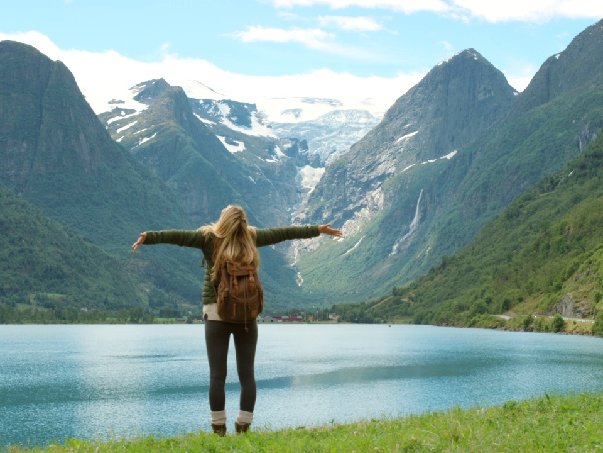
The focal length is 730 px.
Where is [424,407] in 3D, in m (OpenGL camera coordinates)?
(7.32, -10.77, -43.47)

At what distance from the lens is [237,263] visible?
1439 cm

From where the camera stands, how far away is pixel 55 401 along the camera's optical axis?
5259 cm

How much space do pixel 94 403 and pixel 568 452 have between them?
44138 mm

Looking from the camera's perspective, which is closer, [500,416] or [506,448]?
[506,448]

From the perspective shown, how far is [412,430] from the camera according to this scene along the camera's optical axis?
15370mm

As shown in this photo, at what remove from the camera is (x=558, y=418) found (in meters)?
16.6

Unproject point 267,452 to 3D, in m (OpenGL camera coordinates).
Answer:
(-0.61, -4.07, -13.18)

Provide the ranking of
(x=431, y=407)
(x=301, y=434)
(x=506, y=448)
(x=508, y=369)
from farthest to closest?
1. (x=508, y=369)
2. (x=431, y=407)
3. (x=301, y=434)
4. (x=506, y=448)

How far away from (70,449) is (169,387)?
159ft

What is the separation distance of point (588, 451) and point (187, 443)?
7.50 meters

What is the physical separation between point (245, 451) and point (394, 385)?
4771 cm

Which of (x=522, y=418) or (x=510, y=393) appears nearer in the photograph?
(x=522, y=418)

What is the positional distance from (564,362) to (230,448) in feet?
215

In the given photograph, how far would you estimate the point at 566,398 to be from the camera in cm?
2112

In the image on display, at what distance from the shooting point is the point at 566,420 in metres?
16.1

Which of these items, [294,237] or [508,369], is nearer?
[294,237]

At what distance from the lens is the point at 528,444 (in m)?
13.4

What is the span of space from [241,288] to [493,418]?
6.79 meters

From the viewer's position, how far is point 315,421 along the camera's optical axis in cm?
3893

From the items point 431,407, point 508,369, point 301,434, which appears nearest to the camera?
point 301,434

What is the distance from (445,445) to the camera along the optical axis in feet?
44.4

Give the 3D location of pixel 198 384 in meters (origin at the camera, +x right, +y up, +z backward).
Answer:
(-8.88, -13.67, -63.20)
